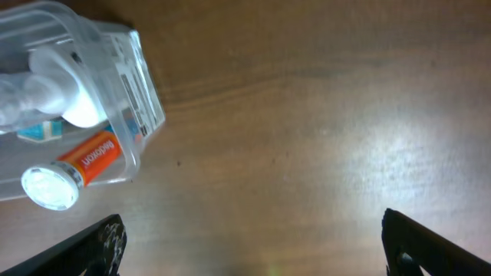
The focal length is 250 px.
1. In this image, is the container seen at (40, 24) less than 43 cm from the tips of the fingers?
1: Yes
2: No
1
